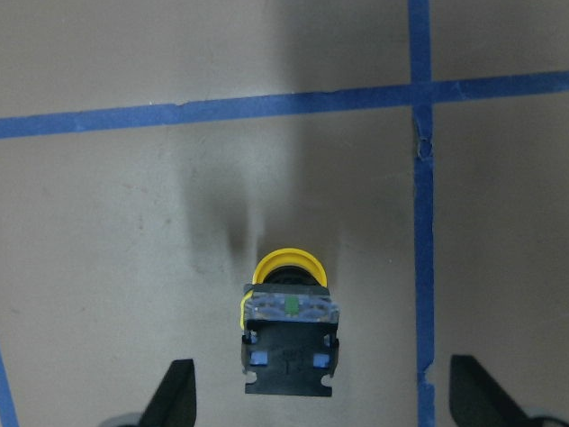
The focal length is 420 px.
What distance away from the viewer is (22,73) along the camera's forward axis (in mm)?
201

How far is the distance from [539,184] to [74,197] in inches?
9.33

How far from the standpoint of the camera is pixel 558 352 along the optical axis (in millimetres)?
230

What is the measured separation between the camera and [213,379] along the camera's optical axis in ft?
0.771

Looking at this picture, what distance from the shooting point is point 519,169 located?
21.0 cm

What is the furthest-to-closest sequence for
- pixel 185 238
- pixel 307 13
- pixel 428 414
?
1. pixel 428 414
2. pixel 185 238
3. pixel 307 13

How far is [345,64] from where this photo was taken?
200 mm

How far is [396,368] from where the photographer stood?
0.233 meters

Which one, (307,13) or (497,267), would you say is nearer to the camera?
(307,13)

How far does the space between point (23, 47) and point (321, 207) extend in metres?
0.163

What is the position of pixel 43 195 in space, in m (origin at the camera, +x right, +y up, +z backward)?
(-0.123, 0.009, -0.213)

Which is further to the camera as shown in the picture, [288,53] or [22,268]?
[22,268]

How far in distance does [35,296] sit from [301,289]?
151 mm

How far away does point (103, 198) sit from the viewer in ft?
0.701

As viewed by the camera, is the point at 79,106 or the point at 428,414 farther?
the point at 428,414

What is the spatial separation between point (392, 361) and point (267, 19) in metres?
0.190

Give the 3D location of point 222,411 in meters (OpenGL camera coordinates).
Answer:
(-0.035, -0.114, -0.239)

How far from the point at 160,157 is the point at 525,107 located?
18.1cm

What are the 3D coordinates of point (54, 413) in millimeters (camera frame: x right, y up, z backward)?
(-133, -115, -240)

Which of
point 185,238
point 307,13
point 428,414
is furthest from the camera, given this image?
point 428,414

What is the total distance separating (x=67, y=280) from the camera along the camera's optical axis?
0.223 m

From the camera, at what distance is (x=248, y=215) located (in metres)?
0.215

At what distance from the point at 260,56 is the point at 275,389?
147mm
